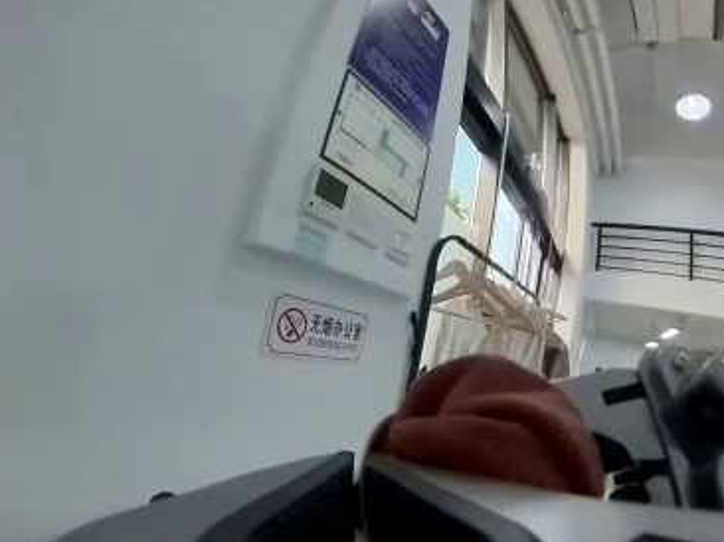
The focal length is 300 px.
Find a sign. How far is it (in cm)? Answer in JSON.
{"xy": [305, 329], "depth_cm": 57.5}
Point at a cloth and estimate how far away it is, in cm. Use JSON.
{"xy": [543, 434], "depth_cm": 8.9}
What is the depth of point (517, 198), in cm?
198.9
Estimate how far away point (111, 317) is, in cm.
34.4
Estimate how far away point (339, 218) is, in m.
0.531
